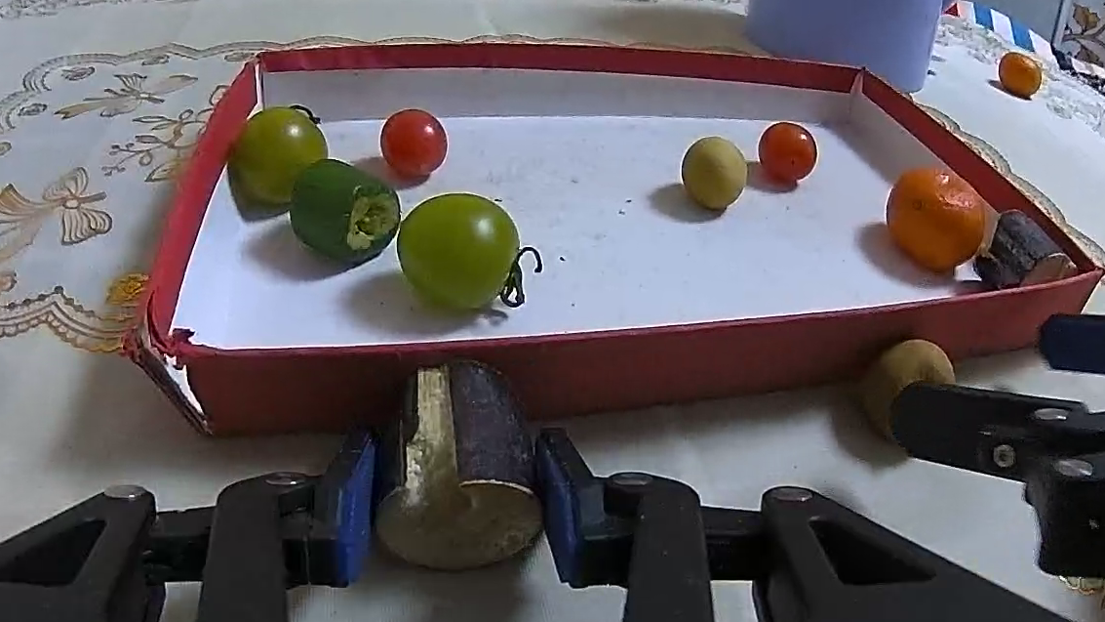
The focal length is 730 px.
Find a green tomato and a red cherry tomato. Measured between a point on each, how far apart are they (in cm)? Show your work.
Green tomato: at (281, 141), depth ≈ 24.5 cm
Red cherry tomato: at (412, 137), depth ≈ 27.2 cm
Difference across the image ≈ 4.4 cm
Depth difference = 27.2 − 24.5 = 2.7 cm
Distance = √(difference across the image² + depth difference²) = √(4.4² + 2.7²) = 5.2 cm
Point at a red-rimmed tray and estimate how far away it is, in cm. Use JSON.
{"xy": [655, 300], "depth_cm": 22.7}
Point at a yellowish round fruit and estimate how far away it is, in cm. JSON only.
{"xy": [715, 167], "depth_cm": 26.4}
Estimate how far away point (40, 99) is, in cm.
35.3
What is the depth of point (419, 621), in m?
0.13
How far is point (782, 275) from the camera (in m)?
0.24
